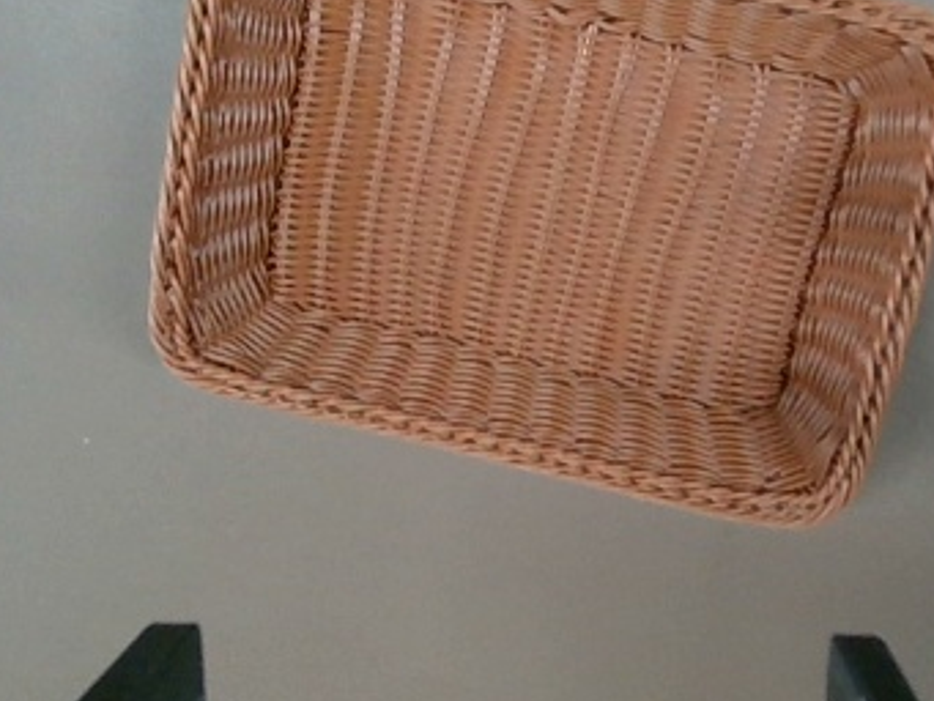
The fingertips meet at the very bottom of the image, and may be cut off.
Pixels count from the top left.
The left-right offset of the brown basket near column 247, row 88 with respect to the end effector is 150 mm to the left.
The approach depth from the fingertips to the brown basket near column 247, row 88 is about 351 mm.
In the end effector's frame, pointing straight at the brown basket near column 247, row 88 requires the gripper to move up.
